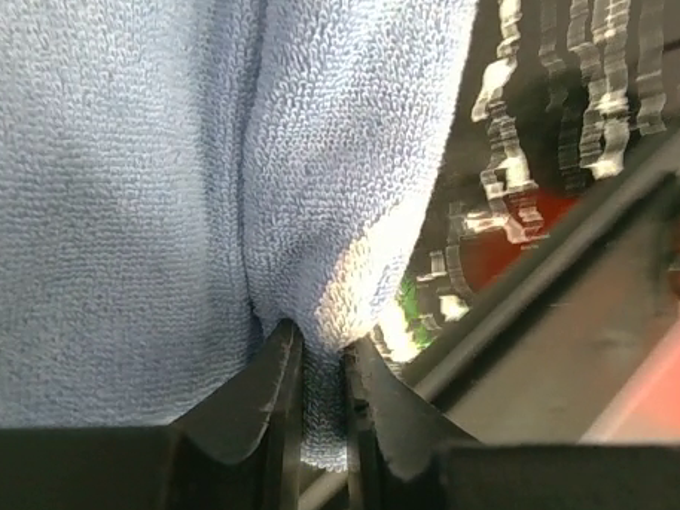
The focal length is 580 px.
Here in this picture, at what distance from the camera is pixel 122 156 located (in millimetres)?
114

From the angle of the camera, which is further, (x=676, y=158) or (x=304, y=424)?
(x=676, y=158)

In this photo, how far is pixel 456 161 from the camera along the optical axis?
19.8 centimetres

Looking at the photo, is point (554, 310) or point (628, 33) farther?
point (554, 310)

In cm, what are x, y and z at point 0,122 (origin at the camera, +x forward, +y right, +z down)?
(9.9, -5.9, -2.3)

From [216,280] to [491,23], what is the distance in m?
0.124

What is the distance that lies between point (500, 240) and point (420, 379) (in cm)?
6.4

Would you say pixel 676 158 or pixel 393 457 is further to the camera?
pixel 676 158

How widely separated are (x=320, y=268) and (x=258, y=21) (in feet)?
0.172

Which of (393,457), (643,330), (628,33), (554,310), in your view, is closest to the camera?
(393,457)

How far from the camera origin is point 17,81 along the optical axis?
100 millimetres

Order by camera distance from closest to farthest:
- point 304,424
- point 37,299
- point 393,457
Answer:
point 393,457
point 37,299
point 304,424

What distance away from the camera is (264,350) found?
0.118m

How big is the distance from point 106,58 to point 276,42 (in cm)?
3.2

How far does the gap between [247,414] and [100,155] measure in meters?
0.060

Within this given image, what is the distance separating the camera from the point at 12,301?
10.8cm

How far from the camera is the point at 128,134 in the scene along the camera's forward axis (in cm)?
11.4

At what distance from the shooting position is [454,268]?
21.6cm

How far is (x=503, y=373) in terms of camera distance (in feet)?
0.860

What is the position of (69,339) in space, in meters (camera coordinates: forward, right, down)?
(0.117, -0.055, 0.017)

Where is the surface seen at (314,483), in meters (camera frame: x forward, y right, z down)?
(0.213, -0.009, 0.085)

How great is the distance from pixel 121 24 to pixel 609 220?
242 millimetres

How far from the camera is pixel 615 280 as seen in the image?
0.982ft
